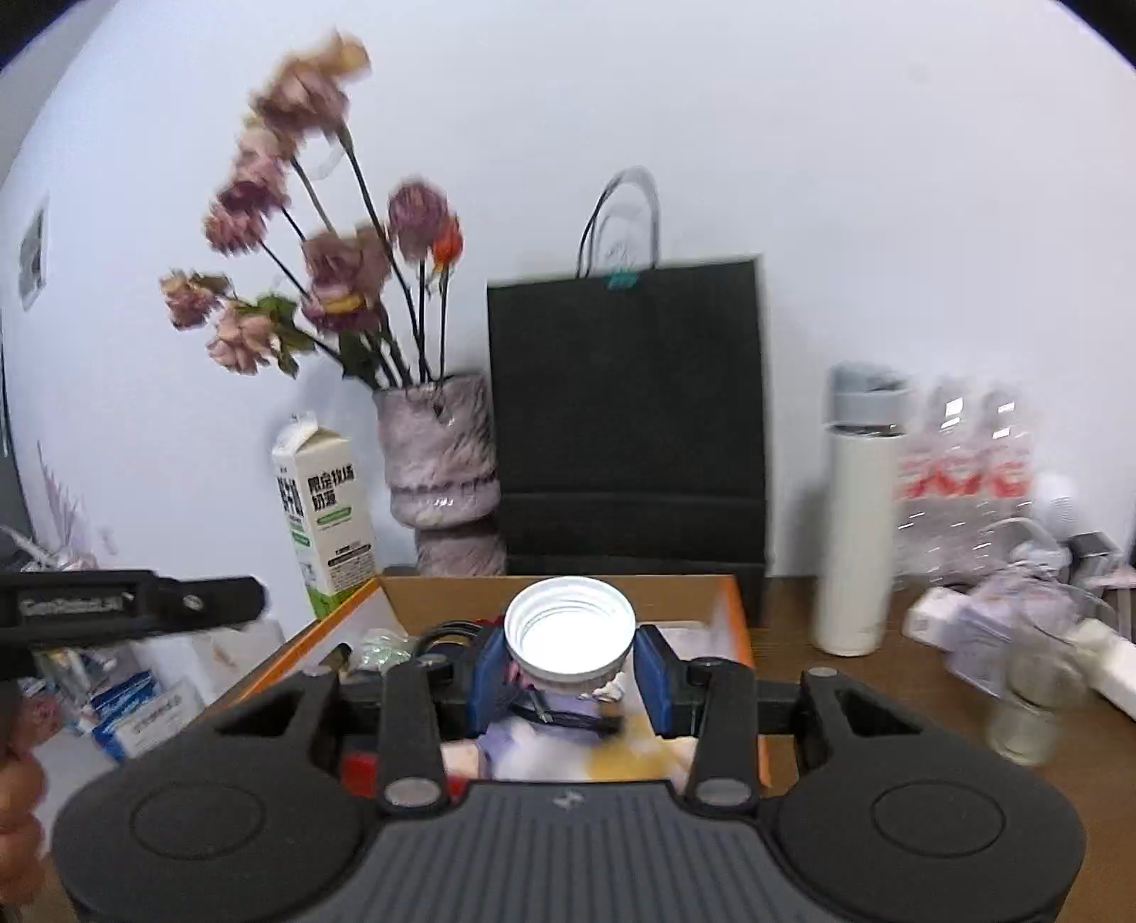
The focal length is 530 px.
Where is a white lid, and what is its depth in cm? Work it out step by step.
Pixel: (571, 631)
Edge pixels: (570, 576), (570, 694)
Span in pixels = 694 − 576 = 118 px
Real span ≈ 3.2 cm
Distance = focal length × real span ÷ span in pixels = 530 × 3.2 ÷ 118 = 14.4 cm
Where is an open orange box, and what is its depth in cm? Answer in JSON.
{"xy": [723, 603], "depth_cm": 38.6}
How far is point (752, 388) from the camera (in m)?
0.393
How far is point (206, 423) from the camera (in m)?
0.771
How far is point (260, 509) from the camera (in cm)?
78.5
